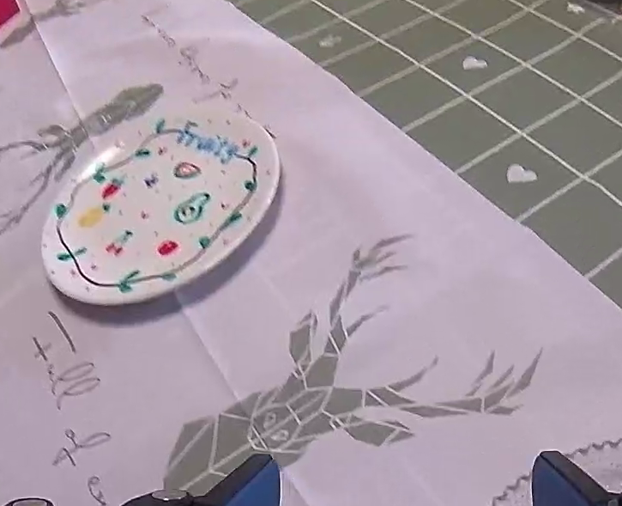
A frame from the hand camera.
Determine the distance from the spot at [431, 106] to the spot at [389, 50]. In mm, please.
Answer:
It comes to 73 mm.
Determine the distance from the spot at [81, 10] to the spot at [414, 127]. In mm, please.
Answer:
It comes to 430 mm.
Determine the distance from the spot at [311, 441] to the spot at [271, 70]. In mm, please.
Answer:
It comes to 274 mm.
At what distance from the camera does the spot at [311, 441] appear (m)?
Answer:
I'd estimate 0.252 m.
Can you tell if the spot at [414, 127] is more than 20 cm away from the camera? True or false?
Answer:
true
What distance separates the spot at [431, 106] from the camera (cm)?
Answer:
I'd say 37.3 cm.
